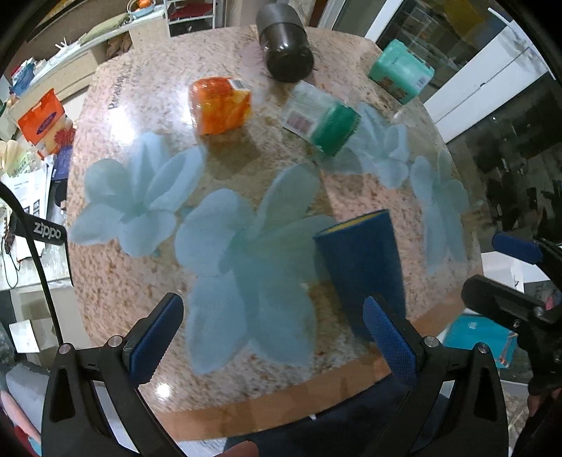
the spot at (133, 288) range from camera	18.3 centimeters
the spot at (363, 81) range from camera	29.4 centimeters
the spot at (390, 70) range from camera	24.2 centimeters
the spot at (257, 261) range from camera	21.2 centimeters
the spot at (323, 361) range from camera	20.6 centimeters
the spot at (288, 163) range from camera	23.6 centimeters
